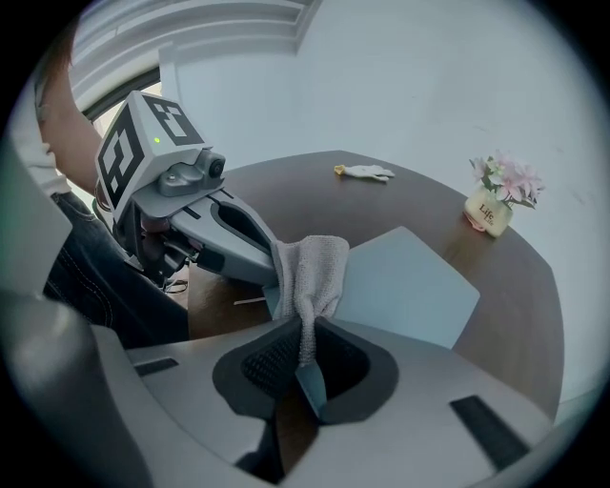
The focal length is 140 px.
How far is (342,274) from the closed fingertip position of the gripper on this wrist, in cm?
4.8

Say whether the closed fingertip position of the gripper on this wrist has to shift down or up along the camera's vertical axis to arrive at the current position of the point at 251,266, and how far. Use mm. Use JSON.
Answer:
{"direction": "up", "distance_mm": 35}

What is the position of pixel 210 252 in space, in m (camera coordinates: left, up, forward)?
(0.072, -0.005, 0.095)

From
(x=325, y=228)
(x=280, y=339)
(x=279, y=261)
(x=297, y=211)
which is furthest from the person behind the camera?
(x=297, y=211)

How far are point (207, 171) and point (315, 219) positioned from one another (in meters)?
0.18

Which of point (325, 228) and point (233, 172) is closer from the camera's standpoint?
point (325, 228)

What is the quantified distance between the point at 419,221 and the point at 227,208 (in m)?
0.32

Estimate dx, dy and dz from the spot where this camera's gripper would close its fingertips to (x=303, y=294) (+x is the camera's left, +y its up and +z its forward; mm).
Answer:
(-4, 13, 5)

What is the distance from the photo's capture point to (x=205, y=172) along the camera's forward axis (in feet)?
0.34

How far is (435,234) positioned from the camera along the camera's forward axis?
21.2cm

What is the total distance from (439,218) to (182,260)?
1.458ft

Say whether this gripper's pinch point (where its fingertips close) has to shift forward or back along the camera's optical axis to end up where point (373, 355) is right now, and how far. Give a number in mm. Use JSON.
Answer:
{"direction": "back", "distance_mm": 54}

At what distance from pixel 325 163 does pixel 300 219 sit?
444mm

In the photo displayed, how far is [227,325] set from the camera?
0.13 m

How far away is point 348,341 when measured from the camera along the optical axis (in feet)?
0.22

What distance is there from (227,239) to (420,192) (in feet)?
1.62

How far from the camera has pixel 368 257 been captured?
17.0 cm

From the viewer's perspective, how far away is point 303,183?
0.39 metres

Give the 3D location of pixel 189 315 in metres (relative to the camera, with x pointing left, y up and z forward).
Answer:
(0.142, -0.084, 0.134)

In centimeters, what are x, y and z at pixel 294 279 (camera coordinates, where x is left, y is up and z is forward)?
(1.1, -3.0, 12.0)

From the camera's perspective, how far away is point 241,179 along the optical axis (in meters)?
0.48

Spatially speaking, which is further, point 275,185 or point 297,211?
point 275,185

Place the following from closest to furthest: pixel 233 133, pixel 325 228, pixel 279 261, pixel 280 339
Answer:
pixel 280 339
pixel 279 261
pixel 325 228
pixel 233 133

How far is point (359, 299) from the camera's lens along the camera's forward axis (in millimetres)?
132

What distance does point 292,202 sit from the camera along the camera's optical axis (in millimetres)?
309

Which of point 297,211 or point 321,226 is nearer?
point 321,226

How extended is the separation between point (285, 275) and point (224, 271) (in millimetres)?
52
